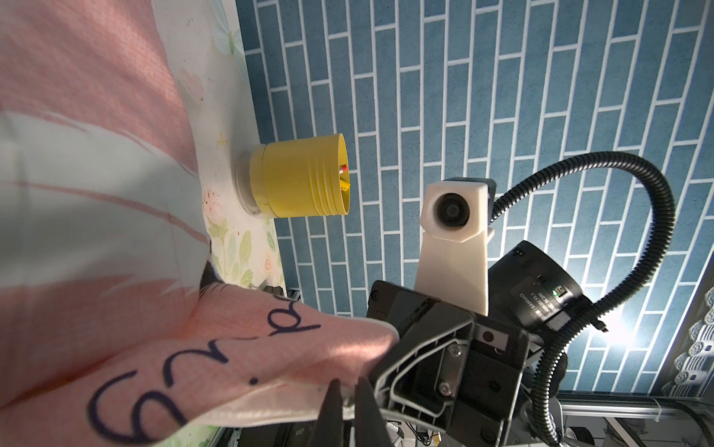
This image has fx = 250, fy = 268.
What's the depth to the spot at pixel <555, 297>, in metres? 0.197 m, roughly.
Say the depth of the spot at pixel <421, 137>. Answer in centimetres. Looks like 46.3 cm.
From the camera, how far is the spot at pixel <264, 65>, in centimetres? I'd say 45.7 cm.
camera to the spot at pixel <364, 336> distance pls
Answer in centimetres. Close to 11.0 cm.
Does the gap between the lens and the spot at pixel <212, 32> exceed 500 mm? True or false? false
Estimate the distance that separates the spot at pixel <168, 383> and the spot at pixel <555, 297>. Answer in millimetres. Close to 250 mm.
